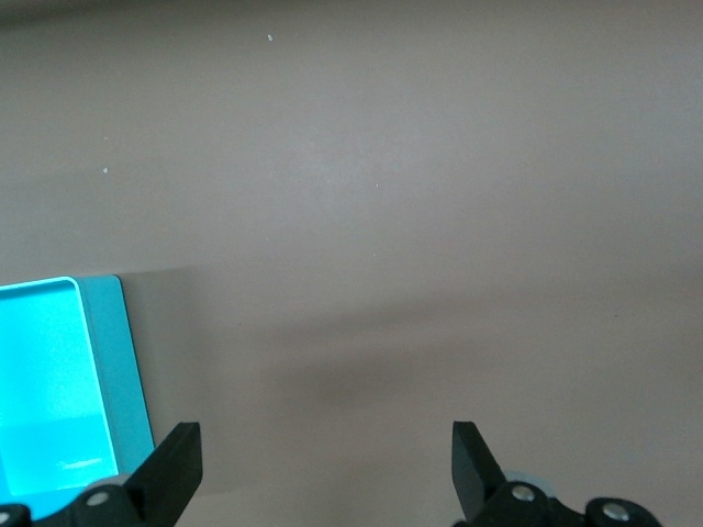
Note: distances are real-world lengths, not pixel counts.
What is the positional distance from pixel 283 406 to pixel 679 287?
22.40 inches

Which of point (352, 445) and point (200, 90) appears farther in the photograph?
point (352, 445)

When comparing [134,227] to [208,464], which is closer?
[134,227]

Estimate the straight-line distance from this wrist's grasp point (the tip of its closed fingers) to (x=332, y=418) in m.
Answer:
0.465

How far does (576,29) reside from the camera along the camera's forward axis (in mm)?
537

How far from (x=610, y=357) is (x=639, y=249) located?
0.153m

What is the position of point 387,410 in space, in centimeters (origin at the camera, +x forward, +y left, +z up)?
(60.0, -4.6, -20.0)

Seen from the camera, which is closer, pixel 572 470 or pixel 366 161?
pixel 366 161

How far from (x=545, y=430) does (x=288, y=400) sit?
36.7 centimetres

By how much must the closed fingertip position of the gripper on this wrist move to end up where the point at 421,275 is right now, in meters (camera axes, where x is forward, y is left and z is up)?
(0.413, -0.100, 0.053)

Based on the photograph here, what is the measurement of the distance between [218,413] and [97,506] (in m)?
0.543

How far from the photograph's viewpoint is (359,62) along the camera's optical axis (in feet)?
1.791

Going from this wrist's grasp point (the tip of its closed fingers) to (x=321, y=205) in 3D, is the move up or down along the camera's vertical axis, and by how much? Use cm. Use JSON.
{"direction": "up", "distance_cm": 14.6}

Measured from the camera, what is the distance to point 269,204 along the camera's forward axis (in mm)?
570

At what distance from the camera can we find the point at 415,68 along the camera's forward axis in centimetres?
54.6

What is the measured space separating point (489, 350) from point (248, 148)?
426 millimetres

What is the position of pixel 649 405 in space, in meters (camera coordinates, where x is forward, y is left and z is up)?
(0.594, -0.415, -0.194)

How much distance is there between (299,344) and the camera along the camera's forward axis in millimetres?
591

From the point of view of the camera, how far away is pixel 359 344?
59.0 cm

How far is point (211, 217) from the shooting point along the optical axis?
0.573 metres

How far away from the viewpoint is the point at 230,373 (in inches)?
23.53

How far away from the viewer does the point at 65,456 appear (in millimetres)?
612

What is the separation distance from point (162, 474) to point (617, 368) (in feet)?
2.085

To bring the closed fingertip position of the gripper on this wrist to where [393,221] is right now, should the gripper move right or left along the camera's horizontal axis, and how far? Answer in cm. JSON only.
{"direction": "right", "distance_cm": 6.2}

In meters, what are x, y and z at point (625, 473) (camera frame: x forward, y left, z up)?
(0.607, -0.389, -0.296)
